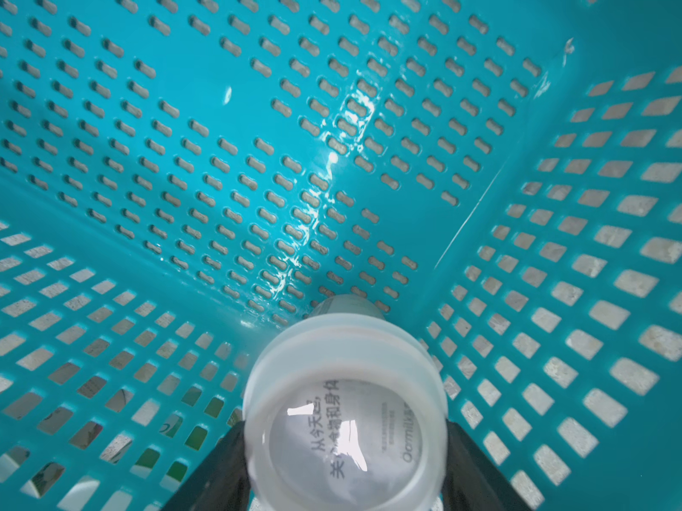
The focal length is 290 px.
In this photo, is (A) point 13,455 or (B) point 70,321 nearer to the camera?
(A) point 13,455

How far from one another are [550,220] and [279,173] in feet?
0.410

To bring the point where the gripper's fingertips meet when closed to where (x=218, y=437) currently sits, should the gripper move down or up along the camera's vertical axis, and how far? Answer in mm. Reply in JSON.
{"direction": "down", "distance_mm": 21}

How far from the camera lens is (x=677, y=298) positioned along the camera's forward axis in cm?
7.8

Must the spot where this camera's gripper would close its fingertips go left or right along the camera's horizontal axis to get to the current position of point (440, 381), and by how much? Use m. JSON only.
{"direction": "right", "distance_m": 0.030}

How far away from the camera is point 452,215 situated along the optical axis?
151mm

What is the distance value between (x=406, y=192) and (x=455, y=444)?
107 millimetres

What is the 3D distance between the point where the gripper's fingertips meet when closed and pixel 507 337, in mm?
71

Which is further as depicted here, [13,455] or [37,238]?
[37,238]

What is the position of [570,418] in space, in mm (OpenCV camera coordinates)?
(69, 46, 82)

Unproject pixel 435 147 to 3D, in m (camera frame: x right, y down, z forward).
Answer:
(0.047, -0.050, 0.144)

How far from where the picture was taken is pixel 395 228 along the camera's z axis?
153 mm

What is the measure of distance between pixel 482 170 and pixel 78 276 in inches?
8.26

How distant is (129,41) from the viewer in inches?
5.49

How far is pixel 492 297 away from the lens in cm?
12.7

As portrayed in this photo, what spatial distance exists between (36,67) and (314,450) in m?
0.203

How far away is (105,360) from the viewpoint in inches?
4.91

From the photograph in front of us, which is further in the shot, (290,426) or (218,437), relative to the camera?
(218,437)

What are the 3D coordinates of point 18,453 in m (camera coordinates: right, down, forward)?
(-0.110, 0.063, 0.096)

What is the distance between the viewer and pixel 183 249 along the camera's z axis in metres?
0.159

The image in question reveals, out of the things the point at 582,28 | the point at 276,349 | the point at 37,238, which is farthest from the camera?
the point at 37,238

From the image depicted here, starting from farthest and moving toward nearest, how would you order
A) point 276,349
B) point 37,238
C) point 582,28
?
point 37,238, point 582,28, point 276,349

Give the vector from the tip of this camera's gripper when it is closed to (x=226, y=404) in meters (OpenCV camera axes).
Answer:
(-0.057, 0.012, 0.045)

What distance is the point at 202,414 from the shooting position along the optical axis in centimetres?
13.0

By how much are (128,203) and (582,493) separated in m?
0.212

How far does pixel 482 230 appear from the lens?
148 mm

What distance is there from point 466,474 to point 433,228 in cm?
10.6
